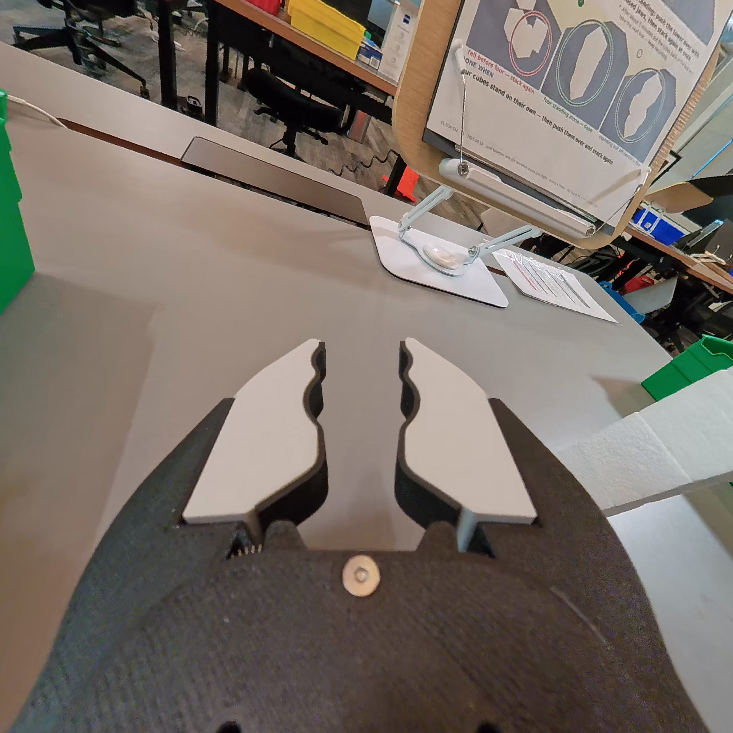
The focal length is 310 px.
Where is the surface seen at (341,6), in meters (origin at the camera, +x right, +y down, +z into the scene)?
(-0.135, -1.942, 1.660)

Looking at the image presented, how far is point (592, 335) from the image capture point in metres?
0.556

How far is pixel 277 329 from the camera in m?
0.265

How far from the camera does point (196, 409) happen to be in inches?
7.69

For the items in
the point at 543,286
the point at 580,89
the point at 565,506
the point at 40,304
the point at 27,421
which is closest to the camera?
the point at 565,506

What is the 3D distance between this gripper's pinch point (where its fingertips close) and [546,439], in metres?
0.265

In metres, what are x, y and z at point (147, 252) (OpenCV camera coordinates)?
(-0.187, -0.098, 0.262)

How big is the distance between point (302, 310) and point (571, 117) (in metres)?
0.338

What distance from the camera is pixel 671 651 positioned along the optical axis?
0.217 m

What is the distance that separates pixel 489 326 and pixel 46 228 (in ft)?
1.501

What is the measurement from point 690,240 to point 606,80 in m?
4.989

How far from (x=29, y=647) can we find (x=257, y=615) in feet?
0.480

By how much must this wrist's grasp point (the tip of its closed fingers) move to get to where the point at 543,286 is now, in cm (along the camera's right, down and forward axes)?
(35.7, -15.0, 47.5)

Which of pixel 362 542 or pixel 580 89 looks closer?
pixel 362 542

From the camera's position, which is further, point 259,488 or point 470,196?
point 470,196

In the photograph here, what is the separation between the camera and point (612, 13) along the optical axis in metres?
0.286

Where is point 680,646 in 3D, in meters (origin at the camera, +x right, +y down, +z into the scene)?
(0.228, 0.203, 0.223)

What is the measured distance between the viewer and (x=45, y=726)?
0.129ft

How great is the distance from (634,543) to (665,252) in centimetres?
313.0

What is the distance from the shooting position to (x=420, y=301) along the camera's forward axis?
39.3cm

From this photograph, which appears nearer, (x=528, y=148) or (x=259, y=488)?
(x=259, y=488)

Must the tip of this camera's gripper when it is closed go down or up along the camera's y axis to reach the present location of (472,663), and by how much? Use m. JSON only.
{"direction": "down", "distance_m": 0.050}

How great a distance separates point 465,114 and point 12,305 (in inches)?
15.05

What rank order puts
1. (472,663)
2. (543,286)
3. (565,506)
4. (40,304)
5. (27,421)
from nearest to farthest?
(472,663)
(565,506)
(27,421)
(40,304)
(543,286)

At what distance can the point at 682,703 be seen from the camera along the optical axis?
0.041m

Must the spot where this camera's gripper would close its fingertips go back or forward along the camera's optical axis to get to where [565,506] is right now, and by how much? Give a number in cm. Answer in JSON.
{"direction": "back", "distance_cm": 8.0}

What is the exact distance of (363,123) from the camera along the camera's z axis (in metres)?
3.552
